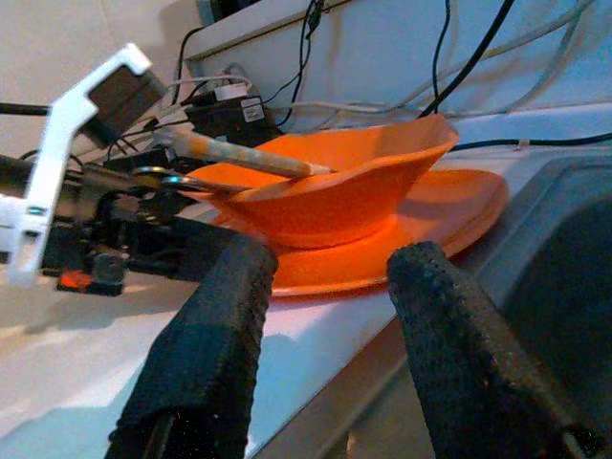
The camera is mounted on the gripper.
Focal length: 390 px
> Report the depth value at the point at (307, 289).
7.8in
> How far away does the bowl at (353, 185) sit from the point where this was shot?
7.9in
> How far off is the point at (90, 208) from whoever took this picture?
7.3in
